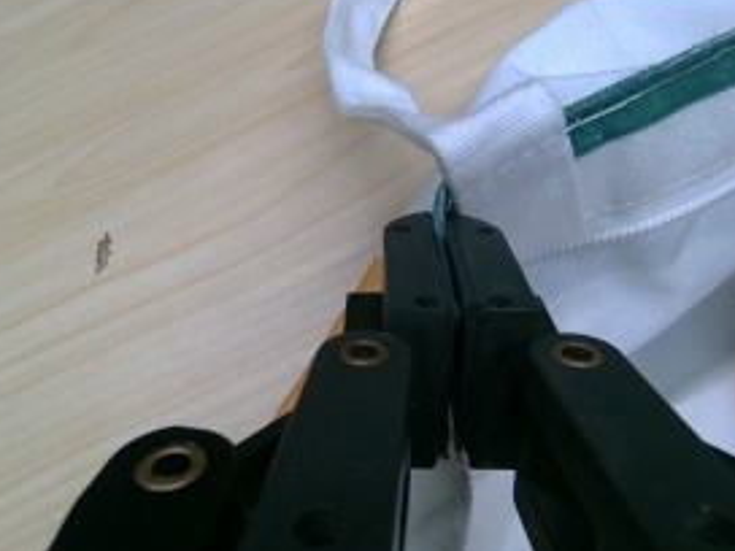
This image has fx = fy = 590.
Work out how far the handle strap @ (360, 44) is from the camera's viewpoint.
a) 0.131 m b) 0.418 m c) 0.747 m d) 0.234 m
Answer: d)
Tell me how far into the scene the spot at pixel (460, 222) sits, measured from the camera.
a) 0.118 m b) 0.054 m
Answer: a)
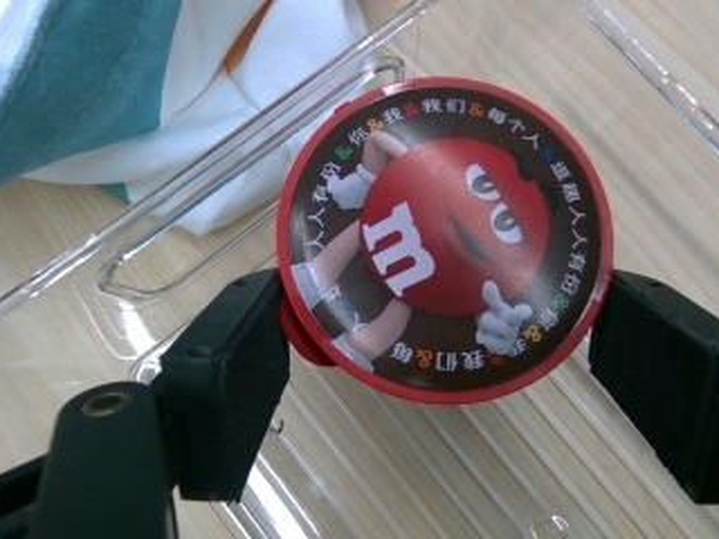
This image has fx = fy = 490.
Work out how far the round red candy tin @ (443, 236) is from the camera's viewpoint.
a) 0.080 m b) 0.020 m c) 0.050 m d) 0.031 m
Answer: a)
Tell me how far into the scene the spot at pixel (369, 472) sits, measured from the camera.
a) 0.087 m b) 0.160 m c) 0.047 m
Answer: b)
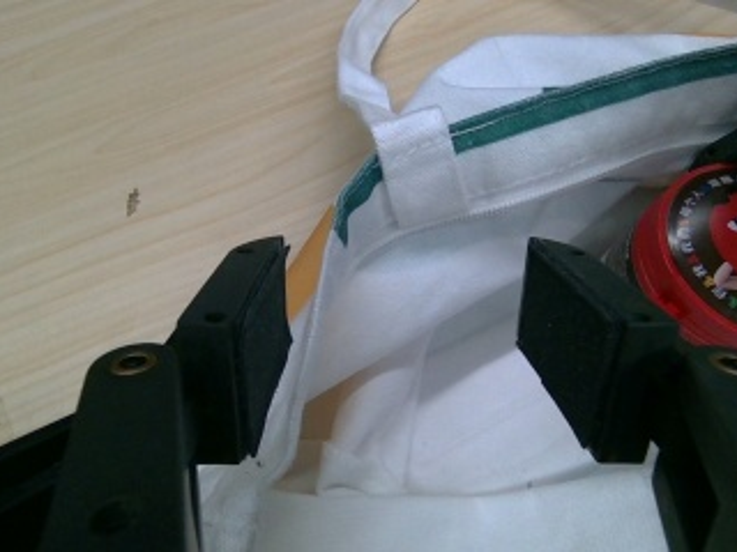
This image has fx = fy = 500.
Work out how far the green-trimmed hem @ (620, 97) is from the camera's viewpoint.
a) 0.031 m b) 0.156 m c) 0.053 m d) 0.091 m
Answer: b)
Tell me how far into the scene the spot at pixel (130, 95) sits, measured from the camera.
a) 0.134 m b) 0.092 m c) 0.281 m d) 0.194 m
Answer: c)
